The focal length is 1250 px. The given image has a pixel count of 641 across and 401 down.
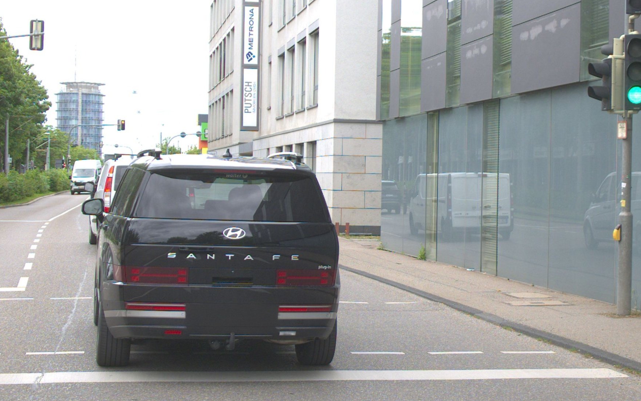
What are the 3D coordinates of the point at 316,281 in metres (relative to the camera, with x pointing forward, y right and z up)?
(8.92, -0.03, -0.57)

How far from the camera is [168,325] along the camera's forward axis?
8.71 meters

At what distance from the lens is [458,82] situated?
23620mm

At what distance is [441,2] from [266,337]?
672 inches

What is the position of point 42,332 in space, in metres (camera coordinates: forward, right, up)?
(12.57, -2.78, -1.31)

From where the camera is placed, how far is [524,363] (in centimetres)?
1104

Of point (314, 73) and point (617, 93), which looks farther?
point (314, 73)

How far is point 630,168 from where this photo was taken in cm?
1573

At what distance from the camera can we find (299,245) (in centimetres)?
894

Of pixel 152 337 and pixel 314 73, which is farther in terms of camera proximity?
pixel 314 73

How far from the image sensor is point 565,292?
17998 mm

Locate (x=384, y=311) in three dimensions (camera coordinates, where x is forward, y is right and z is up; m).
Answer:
(15.78, 0.81, -1.39)

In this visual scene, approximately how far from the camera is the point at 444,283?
65.6 feet

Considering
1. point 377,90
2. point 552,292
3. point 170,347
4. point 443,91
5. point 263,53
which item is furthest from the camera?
point 263,53

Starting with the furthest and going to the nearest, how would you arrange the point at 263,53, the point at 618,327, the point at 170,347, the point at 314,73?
the point at 263,53 > the point at 314,73 > the point at 618,327 > the point at 170,347

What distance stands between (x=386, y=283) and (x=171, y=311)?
11584 millimetres

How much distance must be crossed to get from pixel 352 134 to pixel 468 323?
21.9m

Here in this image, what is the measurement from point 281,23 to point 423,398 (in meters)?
43.9

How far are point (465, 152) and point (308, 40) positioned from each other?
2126 cm

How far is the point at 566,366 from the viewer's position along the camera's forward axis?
11.0 metres

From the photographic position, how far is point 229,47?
78379mm

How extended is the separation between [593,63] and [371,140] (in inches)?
773

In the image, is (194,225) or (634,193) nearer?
(194,225)
